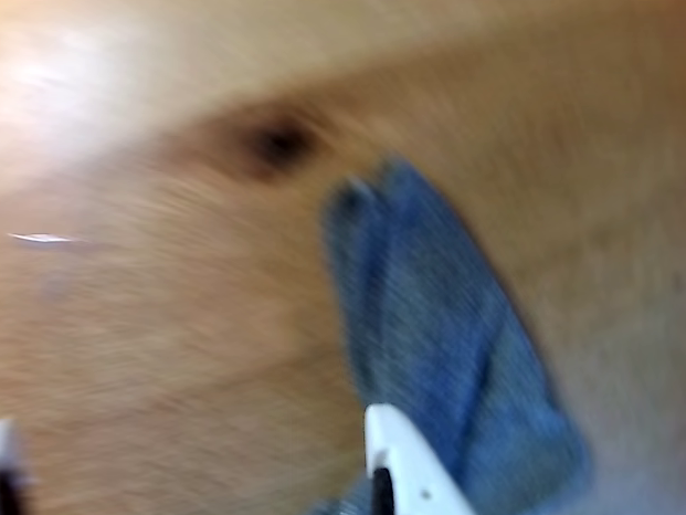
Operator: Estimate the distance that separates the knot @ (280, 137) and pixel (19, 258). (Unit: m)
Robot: 0.115 metres
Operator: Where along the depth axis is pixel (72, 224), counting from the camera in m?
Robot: 0.170 metres
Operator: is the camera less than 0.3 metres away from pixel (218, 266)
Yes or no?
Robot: yes
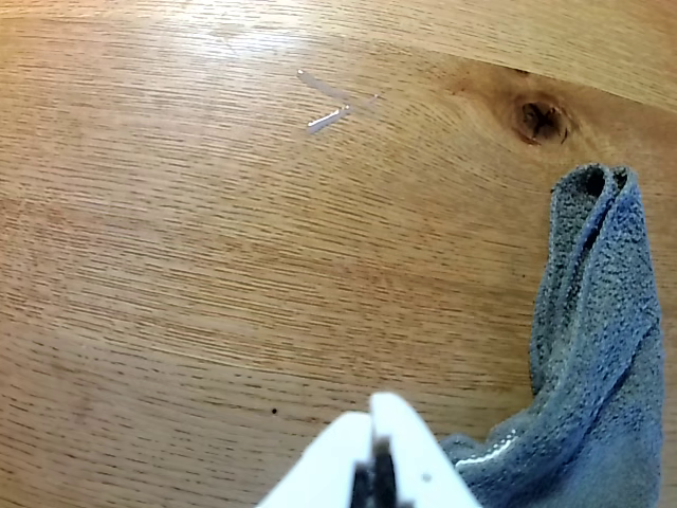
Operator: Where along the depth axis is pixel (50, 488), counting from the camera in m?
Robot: 0.092 metres
